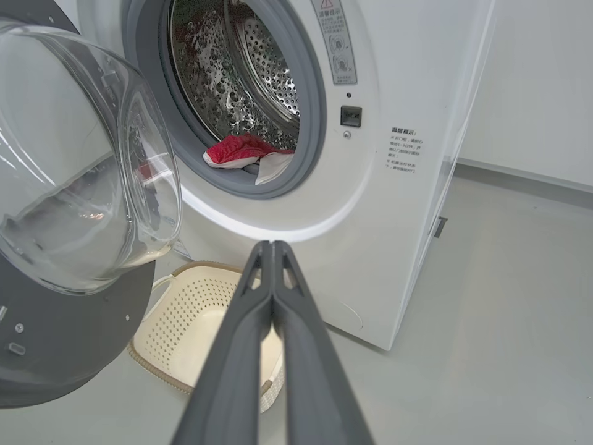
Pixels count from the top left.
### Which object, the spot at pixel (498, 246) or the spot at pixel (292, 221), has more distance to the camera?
spot at pixel (498, 246)

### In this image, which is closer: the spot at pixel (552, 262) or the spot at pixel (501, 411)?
spot at pixel (501, 411)

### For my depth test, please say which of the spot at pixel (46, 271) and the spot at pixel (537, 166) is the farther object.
spot at pixel (537, 166)

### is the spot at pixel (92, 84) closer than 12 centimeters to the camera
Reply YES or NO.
NO

